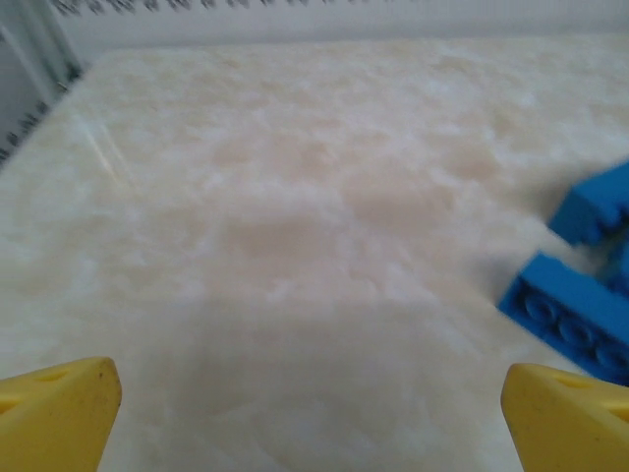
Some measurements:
In this image, the blue bricks at <575, 315> sits on the gripper's right.
